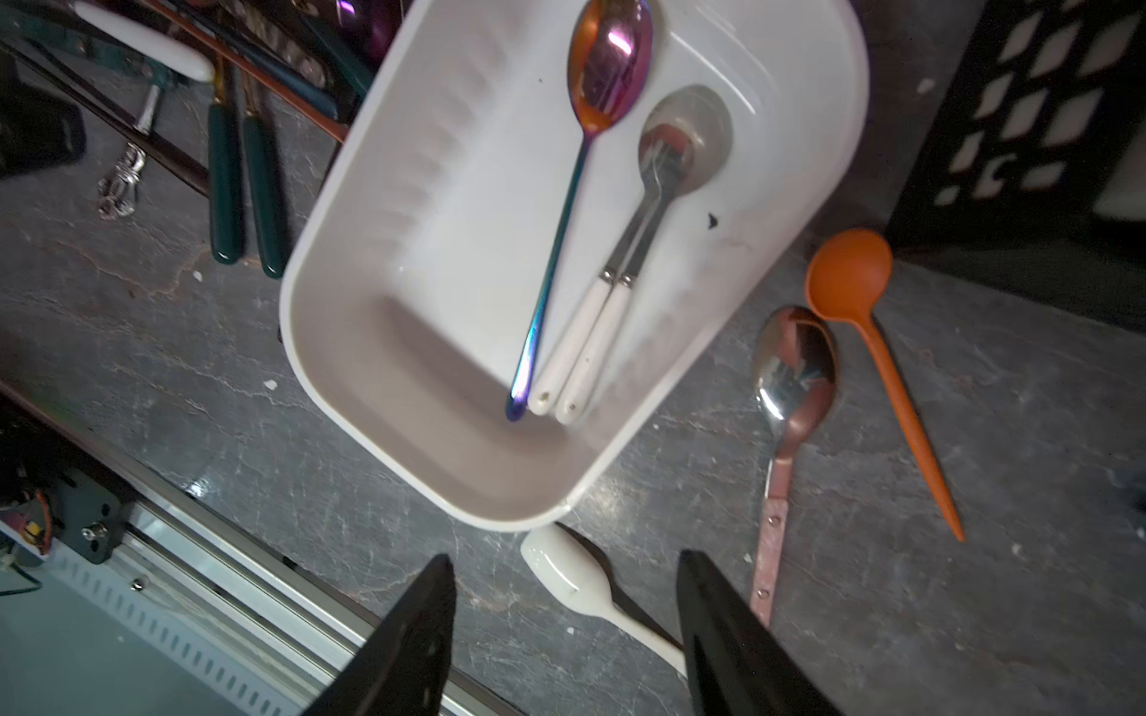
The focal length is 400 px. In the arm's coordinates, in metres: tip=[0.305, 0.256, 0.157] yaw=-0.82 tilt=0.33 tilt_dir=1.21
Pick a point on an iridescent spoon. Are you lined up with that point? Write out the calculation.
Iridescent spoon: pixel (612, 68)
Where the gripper would land: (599, 439)
Error right in the image ≈ 0.001 m
Error up in the image ≈ 0.158 m
Image right, in the arm's axes = (cos(yaw), sin(yaw)) = (cos(-0.82), sin(-0.82)) = (0.682, -0.731)
Image up, in the arm's axes = (-sin(yaw), cos(yaw)) = (0.731, 0.682)
Move = error right × image right + error up × image up = 0.001 × (0.682, -0.731) + 0.158 × (0.731, 0.682) = (0.116, 0.107) m
New position = tip + move = (0.305, 0.256) + (0.116, 0.107) = (0.421, 0.363) m
Distance to move = √(0.116² + 0.107²) = 0.158 m
Lined up (within 0.02 m)? 0.158 ≥ 0.02, so no
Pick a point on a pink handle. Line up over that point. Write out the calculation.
Pink handle: pixel (772, 547)
Where the gripper would land: (599, 439)
Error right in the image ≈ 0.097 m
Error up in the image ≈ -0.075 m
Image right, in the arm's axes = (cos(yaw), sin(yaw)) = (cos(-0.82), sin(-0.82)) = (0.682, -0.731)
Image up, in the arm's axes = (-sin(yaw), cos(yaw)) = (0.731, 0.682)
Move = error right × image right + error up × image up = 0.097 × (0.682, -0.731) + (-0.075) × (0.731, 0.682) = (0.011, -0.122) m
New position = tip + move = (0.305, 0.256) + (0.011, -0.122) = (0.316, 0.134) m
Distance to move = √(0.011² + (-0.122)²) = 0.122 m
Lined up to begin with (within 0.02 m)? 0.122 ≥ 0.02, so no
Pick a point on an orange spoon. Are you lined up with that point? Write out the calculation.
Orange spoon: pixel (869, 323)
Where the gripper would land: (599, 439)
Error right in the image ≈ 0.135 m
Error up in the image ≈ 0.046 m
Image right, in the arm's axes = (cos(yaw), sin(yaw)) = (cos(-0.82), sin(-0.82)) = (0.682, -0.731)
Image up, in the arm's axes = (-sin(yaw), cos(yaw)) = (0.731, 0.682)
Move = error right × image right + error up × image up = 0.135 × (0.682, -0.731) + 0.046 × (0.731, 0.682) = (0.126, -0.067) m
New position = tip + move = (0.305, 0.256) + (0.126, -0.067) = (0.431, 0.189) m
Distance to move = √(0.126² + (-0.067)²) = 0.143 m
Lined up (within 0.02 m)? 0.143 ≥ 0.02, so no
